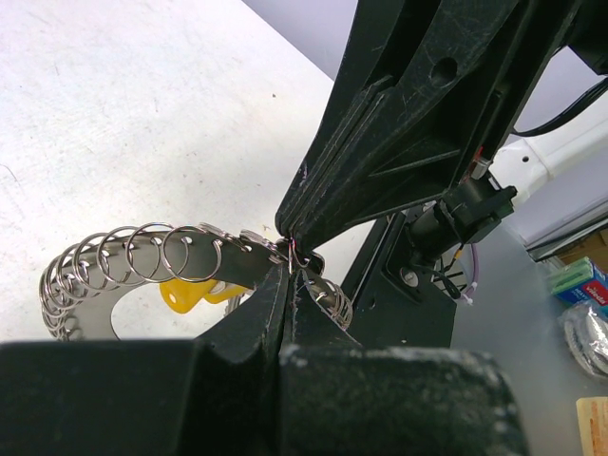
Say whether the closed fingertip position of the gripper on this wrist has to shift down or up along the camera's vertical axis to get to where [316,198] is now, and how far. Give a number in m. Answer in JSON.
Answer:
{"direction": "up", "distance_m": 0.030}

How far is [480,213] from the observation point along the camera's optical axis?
437 mm

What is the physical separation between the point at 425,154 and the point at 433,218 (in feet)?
1.185

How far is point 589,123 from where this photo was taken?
384 millimetres

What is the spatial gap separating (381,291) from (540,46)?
0.354 meters

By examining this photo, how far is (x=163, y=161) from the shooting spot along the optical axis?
393mm

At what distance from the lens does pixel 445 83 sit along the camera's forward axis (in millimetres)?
124

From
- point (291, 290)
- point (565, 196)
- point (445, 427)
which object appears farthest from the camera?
point (565, 196)

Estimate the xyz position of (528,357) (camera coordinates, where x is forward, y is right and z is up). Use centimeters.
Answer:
(54.4, 33.4, -18.4)

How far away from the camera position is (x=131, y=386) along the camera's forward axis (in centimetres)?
3.1

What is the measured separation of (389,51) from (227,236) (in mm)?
92

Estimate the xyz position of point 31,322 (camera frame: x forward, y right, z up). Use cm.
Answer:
(25.5, -18.7, -6.2)

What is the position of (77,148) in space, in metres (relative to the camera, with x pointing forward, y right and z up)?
(0.347, -0.211, 0.078)

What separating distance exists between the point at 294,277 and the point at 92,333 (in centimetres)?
10.6

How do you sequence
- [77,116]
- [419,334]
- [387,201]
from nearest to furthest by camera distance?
[387,201] < [77,116] < [419,334]

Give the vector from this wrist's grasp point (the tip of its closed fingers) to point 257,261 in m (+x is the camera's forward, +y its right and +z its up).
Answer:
(0.003, -0.013, 0.005)

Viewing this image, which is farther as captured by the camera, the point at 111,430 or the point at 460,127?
the point at 460,127

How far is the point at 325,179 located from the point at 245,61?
20.60 inches

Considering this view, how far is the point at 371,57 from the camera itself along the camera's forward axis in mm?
137

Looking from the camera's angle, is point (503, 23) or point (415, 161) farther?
point (415, 161)

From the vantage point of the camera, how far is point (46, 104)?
356 mm

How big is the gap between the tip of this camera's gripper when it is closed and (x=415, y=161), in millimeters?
70

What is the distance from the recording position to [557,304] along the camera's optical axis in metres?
0.683

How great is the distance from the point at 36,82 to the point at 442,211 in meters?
0.471

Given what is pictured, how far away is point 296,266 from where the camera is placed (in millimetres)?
150

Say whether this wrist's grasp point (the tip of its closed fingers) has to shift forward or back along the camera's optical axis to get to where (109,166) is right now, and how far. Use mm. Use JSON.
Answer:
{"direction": "forward", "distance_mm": 205}
